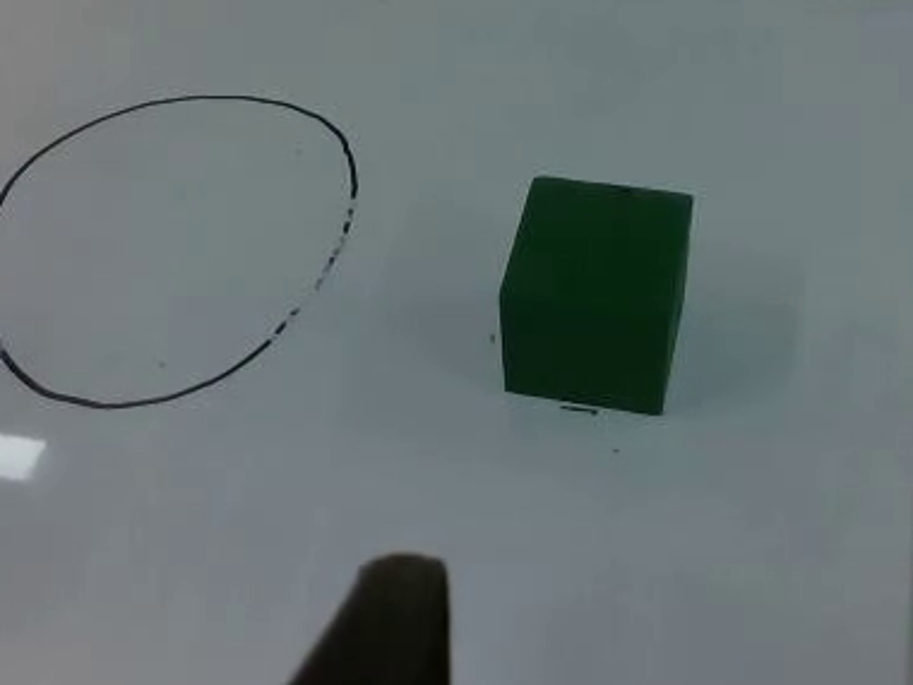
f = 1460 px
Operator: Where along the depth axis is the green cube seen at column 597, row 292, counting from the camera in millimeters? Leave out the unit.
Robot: 409
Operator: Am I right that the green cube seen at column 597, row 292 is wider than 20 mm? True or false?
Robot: true
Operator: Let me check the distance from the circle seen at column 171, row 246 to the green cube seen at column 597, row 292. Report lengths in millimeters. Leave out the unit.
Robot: 167
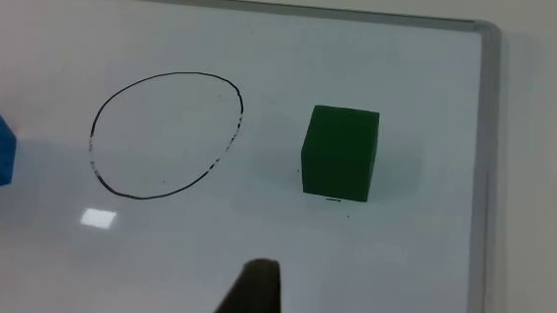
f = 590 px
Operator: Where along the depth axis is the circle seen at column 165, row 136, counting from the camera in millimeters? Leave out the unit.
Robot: 497
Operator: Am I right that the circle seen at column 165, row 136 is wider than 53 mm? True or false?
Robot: true
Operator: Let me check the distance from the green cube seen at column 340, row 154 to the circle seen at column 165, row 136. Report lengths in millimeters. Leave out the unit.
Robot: 167
